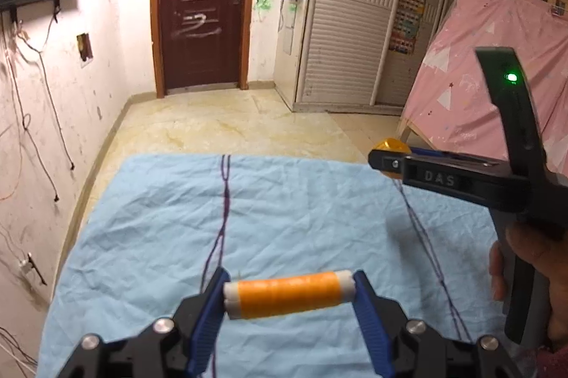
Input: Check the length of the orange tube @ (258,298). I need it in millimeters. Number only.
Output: 55
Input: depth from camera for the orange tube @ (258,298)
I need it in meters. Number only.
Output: 0.104
